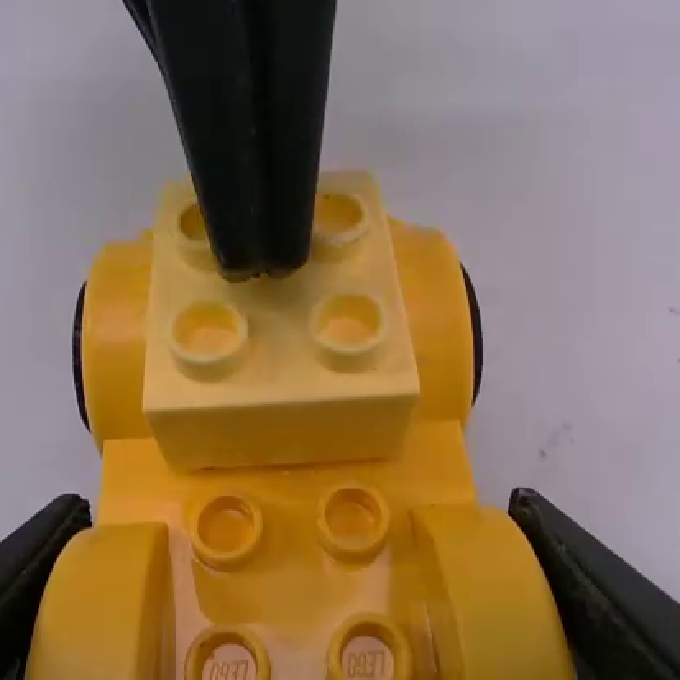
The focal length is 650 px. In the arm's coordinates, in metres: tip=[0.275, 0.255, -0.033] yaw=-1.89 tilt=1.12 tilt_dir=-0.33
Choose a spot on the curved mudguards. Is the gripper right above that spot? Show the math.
Curved mudguards: pixel (101, 615)
Going straight down, the gripper lands at: (295, 529)
Gap right in the picture ≈ -0.020 m
Gap up in the picture ≈ -0.016 m
Picture right, in the arm's axes = (cos(yaw), sin(yaw)) = (cos(-1.89), sin(-1.89)) = (-0.314, -0.949)
Picture up, in the arm's axes = (-sin(yaw), cos(yaw)) = (0.949, -0.314)
Move = gap right × picture right + gap up × picture up = -0.020 × (-0.314, -0.949) + (-0.016) × (0.949, -0.314) = (-0.009, 0.024) m
Target = tip + move = (0.275, 0.255) + (-0.009, 0.024) = (0.266, 0.279) m
Length of the move = √((-0.009)² + 0.024²) = 0.026 m
Lined up (within 0.02 m)? 0.026 ≥ 0.02, so no
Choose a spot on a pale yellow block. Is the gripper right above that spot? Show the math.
Pale yellow block: pixel (281, 367)
Going straight down, the gripper lands at: (295, 529)
Gap right in the picture ≈ -0.002 m
Gap up in the picture ≈ 0.008 m
Picture right, in the arm's axes = (cos(yaw), sin(yaw)) = (cos(-1.89), sin(-1.89)) = (-0.314, -0.949)
Picture up, in the arm's axes = (-sin(yaw), cos(yaw)) = (0.949, -0.314)
Move = gap right × picture right + gap up × picture up = -0.002 × (-0.314, -0.949) + 0.008 × (0.949, -0.314) = (0.008, -0.001) m
Target = tip + move = (0.275, 0.255) + (0.008, -0.001) = (0.283, 0.254) m
Length of the move = √(0.008² + (-0.001)²) = 0.008 m
Lined up (within 0.02 m)? 0.008 < 0.02, so yes
